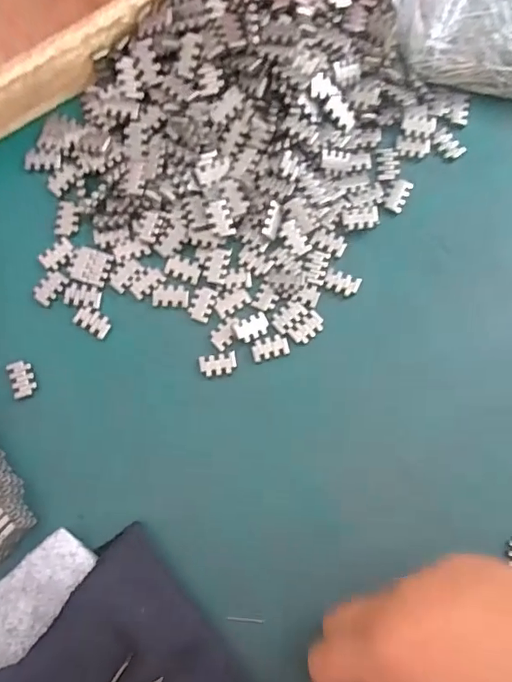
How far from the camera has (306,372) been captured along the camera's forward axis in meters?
0.285

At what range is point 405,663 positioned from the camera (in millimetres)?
168

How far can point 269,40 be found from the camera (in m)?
0.307

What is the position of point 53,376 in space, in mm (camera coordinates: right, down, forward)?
(-113, 24, 288)

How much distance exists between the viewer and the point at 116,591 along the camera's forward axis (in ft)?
0.764

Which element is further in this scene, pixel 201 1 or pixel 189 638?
pixel 201 1

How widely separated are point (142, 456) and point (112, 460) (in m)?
0.017

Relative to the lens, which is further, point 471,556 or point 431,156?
point 431,156

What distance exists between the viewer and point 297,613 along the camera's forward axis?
243 mm

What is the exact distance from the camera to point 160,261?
1.006ft

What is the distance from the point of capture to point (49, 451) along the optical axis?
0.898 feet

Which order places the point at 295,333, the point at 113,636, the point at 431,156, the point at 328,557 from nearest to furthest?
the point at 113,636 < the point at 328,557 < the point at 295,333 < the point at 431,156

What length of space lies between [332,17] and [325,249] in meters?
0.127

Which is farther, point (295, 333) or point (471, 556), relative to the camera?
point (295, 333)

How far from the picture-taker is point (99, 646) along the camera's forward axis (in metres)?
0.224

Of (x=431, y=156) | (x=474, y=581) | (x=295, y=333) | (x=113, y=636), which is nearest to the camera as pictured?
(x=474, y=581)

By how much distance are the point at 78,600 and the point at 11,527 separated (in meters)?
0.050

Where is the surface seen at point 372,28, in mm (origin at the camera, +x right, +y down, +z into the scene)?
(67, -168, 324)

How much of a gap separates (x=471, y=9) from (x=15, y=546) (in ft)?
1.272

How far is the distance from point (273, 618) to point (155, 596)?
0.064 metres

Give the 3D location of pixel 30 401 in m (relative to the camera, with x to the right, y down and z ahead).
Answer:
(-0.125, 0.037, 0.283)

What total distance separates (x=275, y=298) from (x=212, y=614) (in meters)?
0.178

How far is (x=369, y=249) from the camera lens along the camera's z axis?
0.305 meters
